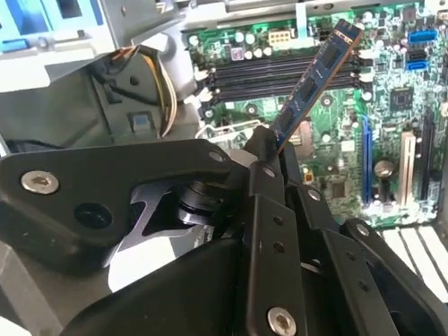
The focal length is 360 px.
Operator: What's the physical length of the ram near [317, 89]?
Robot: 5.2 cm
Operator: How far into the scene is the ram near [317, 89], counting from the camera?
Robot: 13.8 cm
